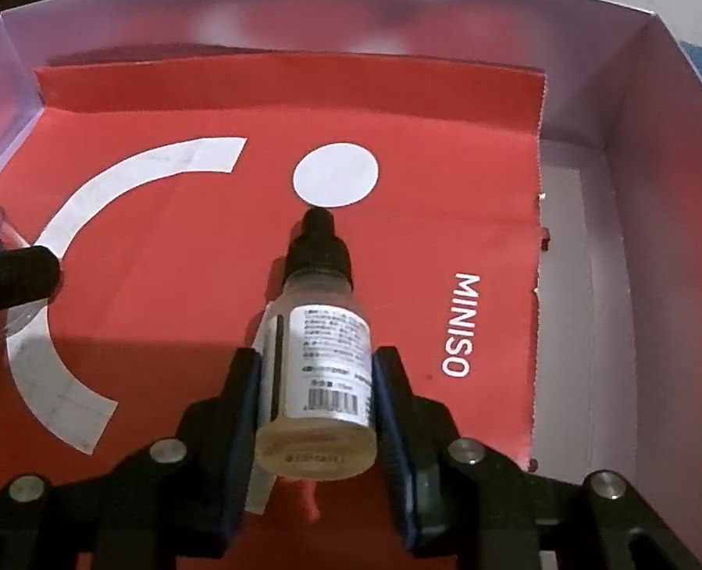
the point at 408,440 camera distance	8.4 centimetres
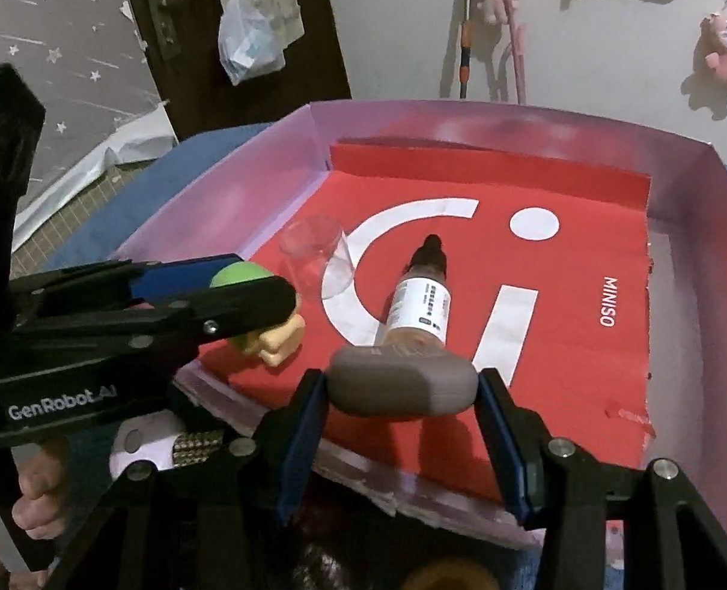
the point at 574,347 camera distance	15.2 centimetres
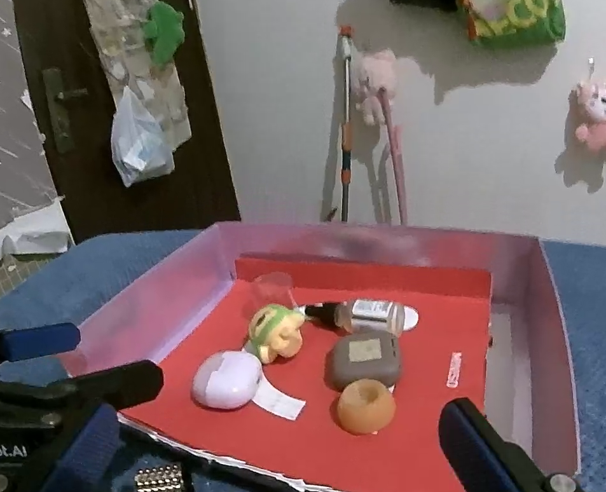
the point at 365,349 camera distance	26.6 centimetres
